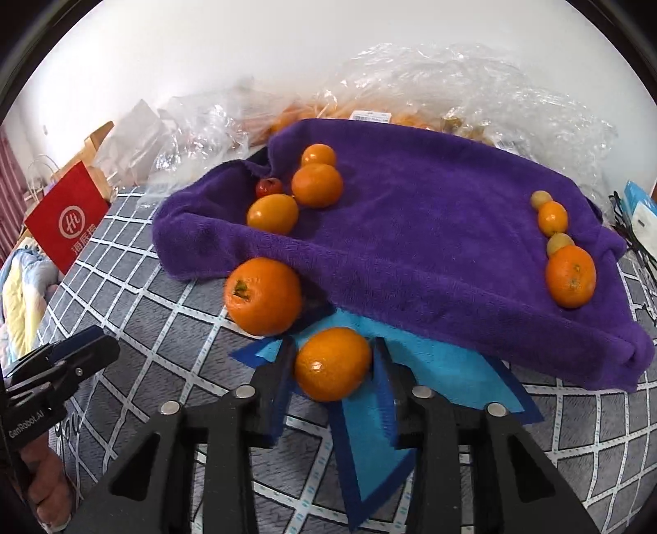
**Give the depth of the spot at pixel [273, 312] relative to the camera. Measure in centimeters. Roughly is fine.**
12 centimeters

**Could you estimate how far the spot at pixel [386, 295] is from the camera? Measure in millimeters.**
117 millimeters

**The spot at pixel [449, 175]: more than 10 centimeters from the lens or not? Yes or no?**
Yes

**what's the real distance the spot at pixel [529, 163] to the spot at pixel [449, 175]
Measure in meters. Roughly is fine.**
0.10 meters

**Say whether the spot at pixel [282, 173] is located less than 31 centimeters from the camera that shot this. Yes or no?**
Yes

